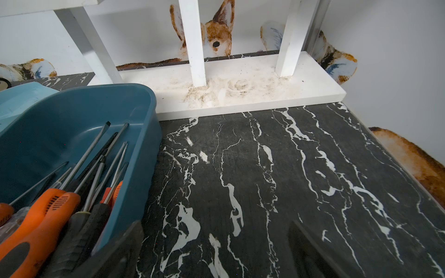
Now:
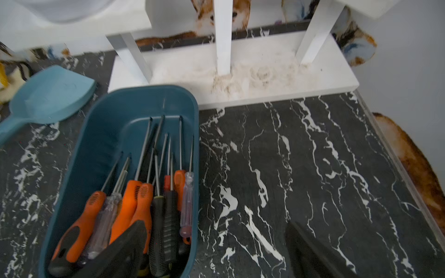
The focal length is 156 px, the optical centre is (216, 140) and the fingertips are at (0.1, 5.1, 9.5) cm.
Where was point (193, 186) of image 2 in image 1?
[131, 197]
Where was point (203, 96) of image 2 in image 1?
[174, 105]
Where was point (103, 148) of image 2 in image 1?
[42, 154]
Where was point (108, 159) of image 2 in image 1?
[43, 168]
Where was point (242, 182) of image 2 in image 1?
[210, 201]
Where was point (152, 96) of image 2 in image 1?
[112, 97]
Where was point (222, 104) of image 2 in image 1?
[195, 113]
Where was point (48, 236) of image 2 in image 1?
out of view
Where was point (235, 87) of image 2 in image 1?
[210, 96]
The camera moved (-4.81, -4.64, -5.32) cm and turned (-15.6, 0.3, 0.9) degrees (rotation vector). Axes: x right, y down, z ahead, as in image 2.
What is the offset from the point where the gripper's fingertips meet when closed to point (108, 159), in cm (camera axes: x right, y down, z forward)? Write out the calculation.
Match in image 1: (43, 168)
Lens distortion: small
With the camera's turn undone = (43, 168) rotated by (15.6, -0.3, -0.9) degrees = (44, 128)
Parallax in x = 44 - 108 = -64 px
Pixels from centre = 44 - 216 = -172 px
Depth = (focal length * move right - pixels from centre * move ahead) / parallax = (156 * (-4.81) - (-172) * (-5.32)) / (-64) = (-750.36 - 915.04) / (-64) = -1665.4 / (-64) = 26.0 cm
Right of the camera: about -18.1 cm
Down from the camera: about 2.9 cm
From the fingertips = (right, down, depth) - fingertips = (-18.1, 2.9, 26.0) - (0.1, 5.1, 9.5) = (-18.2, -2.2, 16.5) cm
If I closed now, would that point be between the fingertips? no
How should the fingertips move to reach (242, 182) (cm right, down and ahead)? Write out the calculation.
Match in image 1: (210, 201)
Lens distortion: small
With the camera's turn undone = (210, 201) rotated by (15.6, -0.3, -0.9) degrees = (210, 156)
Parallax in x = 210 - 242 = -32 px
Pixels from centre = 210 - 216 = -6 px
Depth = (focal length * move right - pixels from centre * move ahead) / parallax = (156 * (-4.81) - (-6) * (-5.32)) / (-32) = (-750.36 - 31.92) / (-32) = -782.28 / (-32) = 24.4 cm
Right of the camera: about 4.1 cm
Down from the camera: about 6.1 cm
From the fingertips = (right, down, depth) - fingertips = (4.1, 6.1, 24.4) - (0.1, 5.1, 9.5) = (4.0, 1.0, 14.9) cm
If I closed now, would that point be between the fingertips? no
